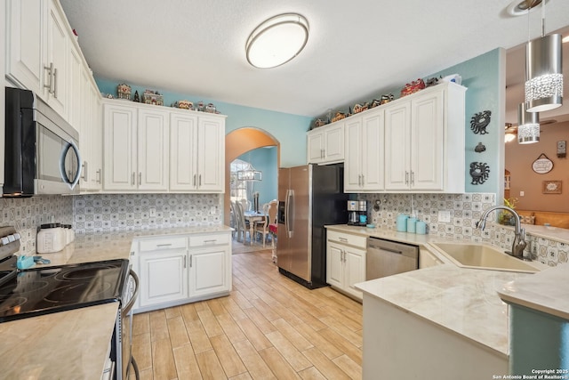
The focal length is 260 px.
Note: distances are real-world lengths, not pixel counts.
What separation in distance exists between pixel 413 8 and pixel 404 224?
2104 millimetres

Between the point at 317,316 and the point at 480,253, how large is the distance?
1635 millimetres

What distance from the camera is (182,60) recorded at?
2.54m

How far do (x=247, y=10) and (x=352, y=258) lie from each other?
269cm

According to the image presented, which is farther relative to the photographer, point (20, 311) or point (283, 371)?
point (283, 371)

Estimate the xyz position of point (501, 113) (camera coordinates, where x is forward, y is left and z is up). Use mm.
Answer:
(2348, -1987, 699)

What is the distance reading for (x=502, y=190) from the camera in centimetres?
239

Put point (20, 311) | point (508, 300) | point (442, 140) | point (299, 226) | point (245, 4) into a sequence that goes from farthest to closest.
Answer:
point (299, 226) > point (442, 140) > point (245, 4) > point (20, 311) > point (508, 300)

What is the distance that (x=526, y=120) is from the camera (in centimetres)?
199

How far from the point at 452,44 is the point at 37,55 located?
2.85m

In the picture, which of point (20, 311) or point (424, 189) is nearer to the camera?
point (20, 311)

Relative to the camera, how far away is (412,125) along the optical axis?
2680 mm

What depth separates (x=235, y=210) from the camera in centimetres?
697

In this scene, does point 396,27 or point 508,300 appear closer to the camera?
point 508,300

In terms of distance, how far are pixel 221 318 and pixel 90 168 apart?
1.88 m

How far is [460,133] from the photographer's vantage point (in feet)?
8.18

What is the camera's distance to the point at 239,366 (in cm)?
195

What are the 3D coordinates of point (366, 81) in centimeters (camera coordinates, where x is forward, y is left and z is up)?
(303, -97, 128)

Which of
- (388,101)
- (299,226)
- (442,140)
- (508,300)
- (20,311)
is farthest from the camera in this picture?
(299,226)

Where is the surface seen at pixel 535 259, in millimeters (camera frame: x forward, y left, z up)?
(1711, -1673, -462)

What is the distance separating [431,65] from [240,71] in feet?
6.54

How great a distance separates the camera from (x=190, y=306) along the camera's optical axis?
293cm

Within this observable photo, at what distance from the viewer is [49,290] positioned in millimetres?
1251
